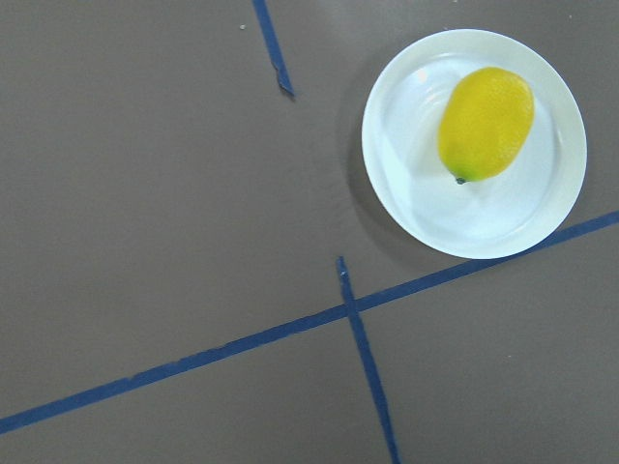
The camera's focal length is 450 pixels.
Prompt: The plate seen at (426,207) to the lemon seen at (486,122), how far? Roughly is fine.
Response: about 3 in

Prompt: Camera-to-point (37,178) range? Roughly is fine.
Response: about 13 in

Prompt: Check whether the distance from the camera to point (401,284) is below 5.9 in.
Response: no

Prompt: Camera-to-lemon seen at (486,122) range? Roughly is fine.
Response: about 12 in

Prompt: How far apart are point (503,28) and point (37,178) in real space, point to point? Roughly is fine.
Response: about 16 in

Prompt: Distance, point (368,71) to point (401,284)? Roughly is fine.
Response: about 7 in

